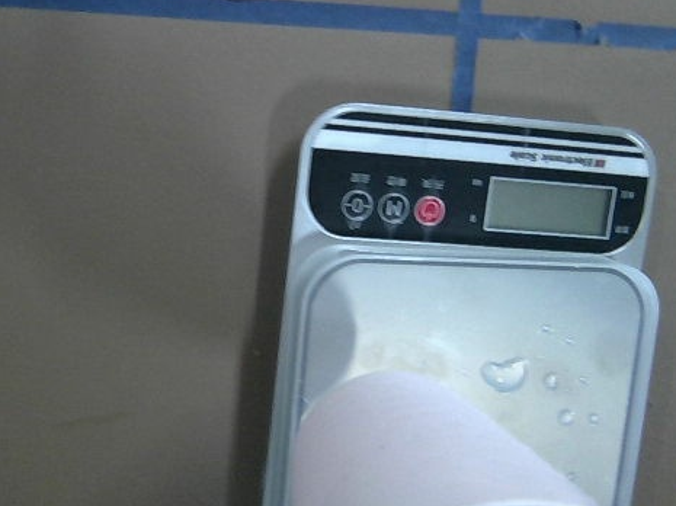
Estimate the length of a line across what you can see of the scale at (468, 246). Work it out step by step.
True span ≈ 14.8 cm
Edge pixels: (281, 336), (648, 371)
Span in pixels = √((648 − 281)² + (371 − 336)²) = 369 px
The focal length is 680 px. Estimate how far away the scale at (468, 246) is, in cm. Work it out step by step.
Distance from the camera = focal length × true span ÷ span in pixels = 680 × 14.8 ÷ 369 = 27.3 cm
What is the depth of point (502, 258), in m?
0.258
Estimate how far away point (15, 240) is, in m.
0.263
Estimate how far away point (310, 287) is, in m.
0.247
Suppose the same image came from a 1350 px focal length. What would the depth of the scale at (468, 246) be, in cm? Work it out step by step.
Distance from the camera = focal length × true span ÷ span in pixels = 1350 × 14.8 ÷ 369 = 54.1 cm
